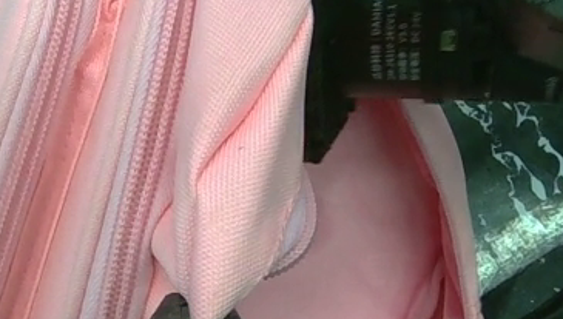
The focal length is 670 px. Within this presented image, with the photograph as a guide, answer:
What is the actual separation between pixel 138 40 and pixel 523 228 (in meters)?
0.311

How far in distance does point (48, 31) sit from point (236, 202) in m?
0.070

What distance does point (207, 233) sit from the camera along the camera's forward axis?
0.123 metres

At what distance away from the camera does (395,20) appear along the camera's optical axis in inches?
9.09

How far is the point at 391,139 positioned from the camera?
0.353 metres

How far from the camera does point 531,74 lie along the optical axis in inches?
8.95

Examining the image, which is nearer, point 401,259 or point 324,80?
point 324,80

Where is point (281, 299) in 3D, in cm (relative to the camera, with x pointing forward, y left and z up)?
(34.7, 0.0, -7.4)

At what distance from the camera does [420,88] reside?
9.56 inches

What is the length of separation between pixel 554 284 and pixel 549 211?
0.139ft

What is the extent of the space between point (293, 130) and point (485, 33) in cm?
11.5

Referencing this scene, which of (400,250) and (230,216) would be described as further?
(400,250)

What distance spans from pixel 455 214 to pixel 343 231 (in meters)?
0.057

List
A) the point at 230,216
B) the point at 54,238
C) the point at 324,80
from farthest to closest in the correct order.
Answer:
the point at 324,80 → the point at 54,238 → the point at 230,216

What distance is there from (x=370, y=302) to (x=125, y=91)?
23.2 centimetres

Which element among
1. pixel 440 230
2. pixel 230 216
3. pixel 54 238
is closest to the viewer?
pixel 230 216

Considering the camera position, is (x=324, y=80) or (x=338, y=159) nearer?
(x=324, y=80)

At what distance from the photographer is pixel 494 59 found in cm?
22.8

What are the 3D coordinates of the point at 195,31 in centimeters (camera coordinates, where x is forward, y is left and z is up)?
(14.5, 1.9, 2.7)

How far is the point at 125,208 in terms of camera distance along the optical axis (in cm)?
14.3

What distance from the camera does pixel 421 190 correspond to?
34.9 cm

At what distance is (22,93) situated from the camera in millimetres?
158

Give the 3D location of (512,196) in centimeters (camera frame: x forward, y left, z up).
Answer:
(40.4, -13.3, -2.3)
